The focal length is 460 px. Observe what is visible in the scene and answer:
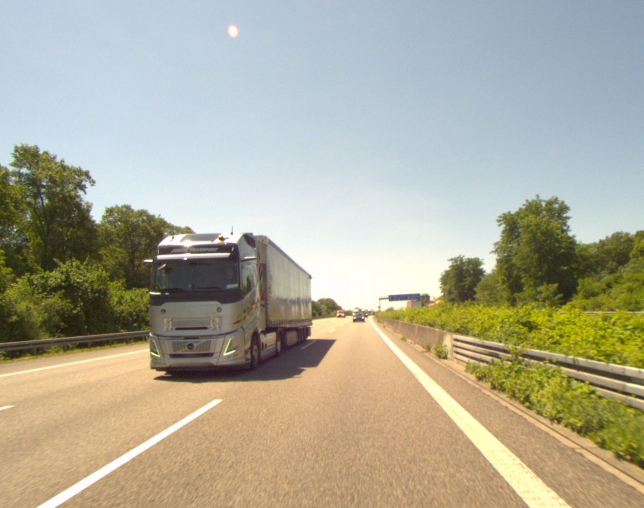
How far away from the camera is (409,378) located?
1076cm

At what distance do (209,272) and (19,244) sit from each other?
76.7 m

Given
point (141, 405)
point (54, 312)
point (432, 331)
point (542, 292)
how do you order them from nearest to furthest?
1. point (141, 405)
2. point (432, 331)
3. point (54, 312)
4. point (542, 292)

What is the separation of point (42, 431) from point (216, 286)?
23.6ft

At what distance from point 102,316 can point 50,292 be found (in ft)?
13.0

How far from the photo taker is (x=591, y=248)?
7353 cm

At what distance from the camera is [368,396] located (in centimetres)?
878

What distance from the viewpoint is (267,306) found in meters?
14.6

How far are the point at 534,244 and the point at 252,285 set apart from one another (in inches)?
2369

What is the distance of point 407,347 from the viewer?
65.1 feet

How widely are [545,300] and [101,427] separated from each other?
63.2 m

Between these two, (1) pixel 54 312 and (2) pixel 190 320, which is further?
(1) pixel 54 312

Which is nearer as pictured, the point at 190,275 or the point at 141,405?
the point at 141,405

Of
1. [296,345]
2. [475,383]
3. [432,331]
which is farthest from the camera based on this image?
[296,345]

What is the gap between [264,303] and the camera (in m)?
14.2

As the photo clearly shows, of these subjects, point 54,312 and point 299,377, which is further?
point 54,312

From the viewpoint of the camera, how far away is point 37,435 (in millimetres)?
6741

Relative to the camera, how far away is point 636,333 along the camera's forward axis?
8.03 m

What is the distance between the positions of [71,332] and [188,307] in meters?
20.6

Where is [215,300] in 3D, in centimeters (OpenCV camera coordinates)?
(-259, 119, 1165)

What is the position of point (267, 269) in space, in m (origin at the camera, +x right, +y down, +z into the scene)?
(-1.65, 0.57, 14.73)

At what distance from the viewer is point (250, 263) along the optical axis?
12213 millimetres

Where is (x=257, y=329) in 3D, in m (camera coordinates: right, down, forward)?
(-1.77, 2.19, 13.11)
